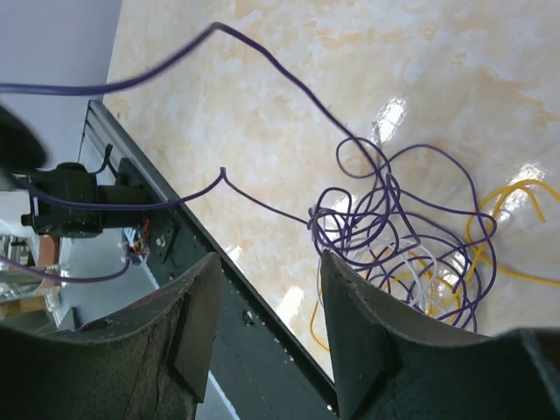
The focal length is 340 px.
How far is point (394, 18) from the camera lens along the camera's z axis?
0.249m

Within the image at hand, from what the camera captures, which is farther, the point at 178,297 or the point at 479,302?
the point at 479,302

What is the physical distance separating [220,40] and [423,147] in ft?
0.890

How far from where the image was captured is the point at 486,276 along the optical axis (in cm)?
21.4

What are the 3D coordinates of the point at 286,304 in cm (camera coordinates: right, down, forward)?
(0.6, 9.0, 33.4)

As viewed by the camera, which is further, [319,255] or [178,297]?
[319,255]

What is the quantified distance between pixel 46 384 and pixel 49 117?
77.1 centimetres

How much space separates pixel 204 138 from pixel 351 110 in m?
0.206

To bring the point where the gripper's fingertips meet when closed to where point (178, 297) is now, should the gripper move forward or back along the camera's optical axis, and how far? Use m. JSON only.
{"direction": "back", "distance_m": 0.057}

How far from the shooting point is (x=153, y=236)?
1.630 ft

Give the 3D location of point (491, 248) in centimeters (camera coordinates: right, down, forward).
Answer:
(13.1, 2.2, 21.1)

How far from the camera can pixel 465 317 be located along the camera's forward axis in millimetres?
223

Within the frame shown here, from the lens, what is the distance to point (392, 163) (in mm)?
255

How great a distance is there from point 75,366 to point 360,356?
61 millimetres

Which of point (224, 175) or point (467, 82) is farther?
point (224, 175)

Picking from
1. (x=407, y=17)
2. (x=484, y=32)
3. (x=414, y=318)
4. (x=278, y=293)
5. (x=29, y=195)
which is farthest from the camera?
(x=29, y=195)

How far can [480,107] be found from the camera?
213 mm

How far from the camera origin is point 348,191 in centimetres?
28.2

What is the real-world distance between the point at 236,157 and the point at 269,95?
0.249 feet

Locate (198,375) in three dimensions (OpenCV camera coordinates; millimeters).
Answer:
(-24, 48, 100)

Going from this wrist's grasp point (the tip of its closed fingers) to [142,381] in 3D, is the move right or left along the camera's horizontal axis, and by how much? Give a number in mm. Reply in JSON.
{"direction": "left", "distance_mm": 20}

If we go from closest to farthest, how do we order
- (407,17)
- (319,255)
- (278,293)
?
(407,17) < (319,255) < (278,293)

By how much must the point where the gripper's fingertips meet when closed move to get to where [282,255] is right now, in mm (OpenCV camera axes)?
(6, 22, 186)

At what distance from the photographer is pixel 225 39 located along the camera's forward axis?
38.4cm

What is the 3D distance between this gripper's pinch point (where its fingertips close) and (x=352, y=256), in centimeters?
14.7

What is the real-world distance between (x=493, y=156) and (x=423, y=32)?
0.099 metres

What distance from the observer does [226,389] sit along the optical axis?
39.2 centimetres
